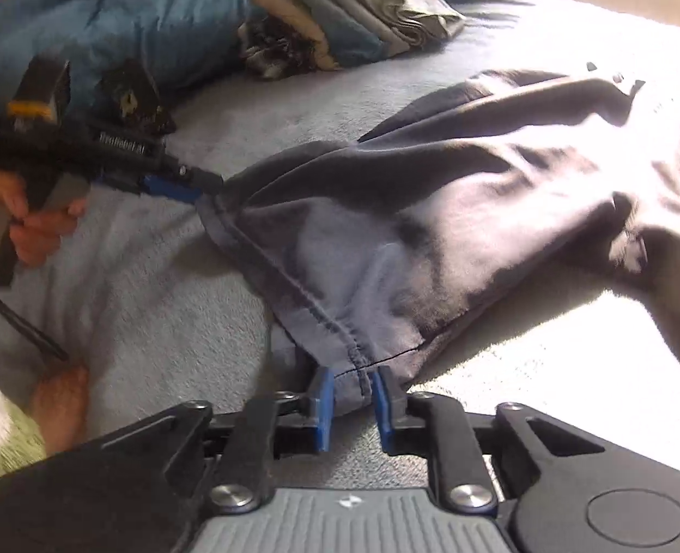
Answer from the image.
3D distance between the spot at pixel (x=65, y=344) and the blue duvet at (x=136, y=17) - 60.0 centimetres
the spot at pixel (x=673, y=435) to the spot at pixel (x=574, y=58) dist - 58.3 centimetres
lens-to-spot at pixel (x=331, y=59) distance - 56.8 centimetres
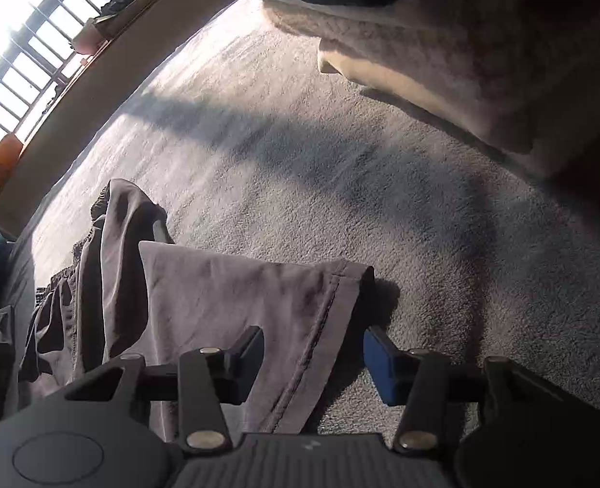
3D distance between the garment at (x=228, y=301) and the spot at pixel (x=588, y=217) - 24.5 centimetres
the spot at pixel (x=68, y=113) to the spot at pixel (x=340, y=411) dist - 179.5 centimetres
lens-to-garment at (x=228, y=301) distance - 24.9 centimetres
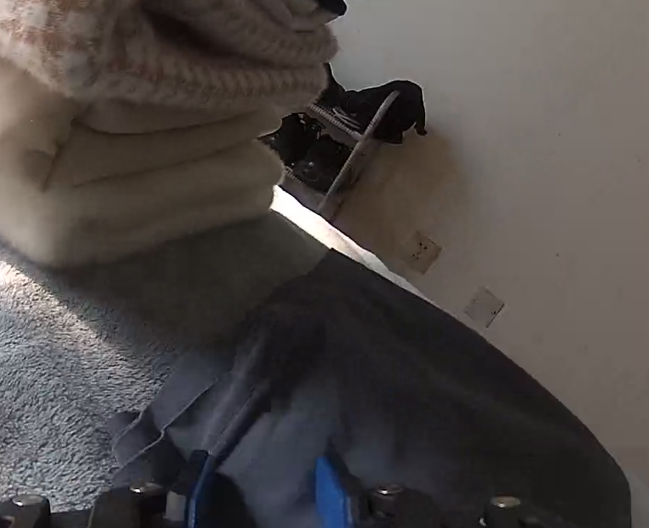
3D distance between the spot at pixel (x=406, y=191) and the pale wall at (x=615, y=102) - 59.1 centimetres
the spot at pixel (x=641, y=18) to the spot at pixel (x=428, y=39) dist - 56.9 centimetres
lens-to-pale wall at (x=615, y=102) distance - 112.9 centimetres
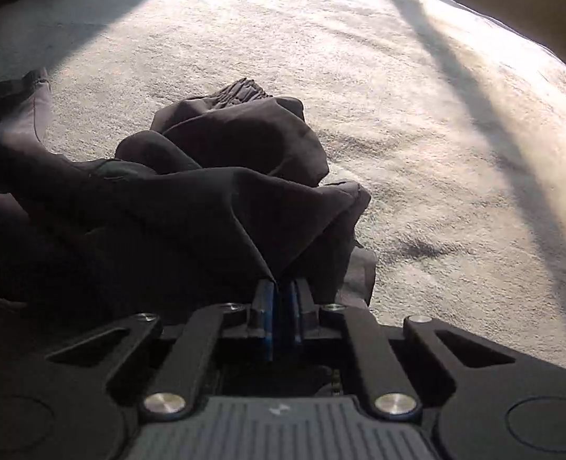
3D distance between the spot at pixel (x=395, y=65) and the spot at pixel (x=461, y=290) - 34.9 centimetres
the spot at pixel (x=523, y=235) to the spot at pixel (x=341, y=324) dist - 35.1 centimetres
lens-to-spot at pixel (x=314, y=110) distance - 40.1 centimetres
